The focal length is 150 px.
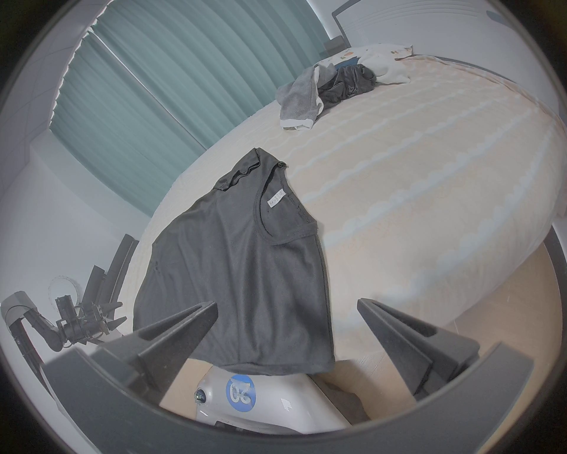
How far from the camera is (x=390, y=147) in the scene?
0.586ft

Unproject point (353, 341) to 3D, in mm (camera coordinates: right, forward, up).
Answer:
(59, 103, -95)

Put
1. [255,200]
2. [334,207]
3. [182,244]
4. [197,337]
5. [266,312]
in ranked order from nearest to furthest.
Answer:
[197,337], [266,312], [334,207], [255,200], [182,244]

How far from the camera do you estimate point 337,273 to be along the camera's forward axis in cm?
13.6

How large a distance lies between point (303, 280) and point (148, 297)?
18.59 inches

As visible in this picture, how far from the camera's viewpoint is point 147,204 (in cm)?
193.4

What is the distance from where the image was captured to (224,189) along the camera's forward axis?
36.9 centimetres

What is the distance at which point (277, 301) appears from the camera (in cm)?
15.0

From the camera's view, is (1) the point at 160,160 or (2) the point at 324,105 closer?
(2) the point at 324,105

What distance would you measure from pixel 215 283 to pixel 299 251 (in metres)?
0.14

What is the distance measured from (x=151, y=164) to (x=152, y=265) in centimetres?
188.3

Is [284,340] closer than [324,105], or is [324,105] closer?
[284,340]

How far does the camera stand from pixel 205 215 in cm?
35.3

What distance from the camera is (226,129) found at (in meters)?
1.42

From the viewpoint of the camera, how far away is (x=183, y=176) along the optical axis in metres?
1.16

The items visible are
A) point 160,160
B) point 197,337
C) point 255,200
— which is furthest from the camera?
point 160,160

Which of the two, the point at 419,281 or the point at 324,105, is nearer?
the point at 419,281

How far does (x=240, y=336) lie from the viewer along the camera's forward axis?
0.15 meters

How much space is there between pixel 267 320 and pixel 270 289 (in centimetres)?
3.4

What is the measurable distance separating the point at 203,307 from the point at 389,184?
0.21 m

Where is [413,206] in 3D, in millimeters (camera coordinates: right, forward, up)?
(128, 122, 20)

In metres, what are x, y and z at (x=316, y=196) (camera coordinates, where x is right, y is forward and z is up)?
(0.045, 0.203, 0.042)

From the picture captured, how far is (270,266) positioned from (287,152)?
0.26m
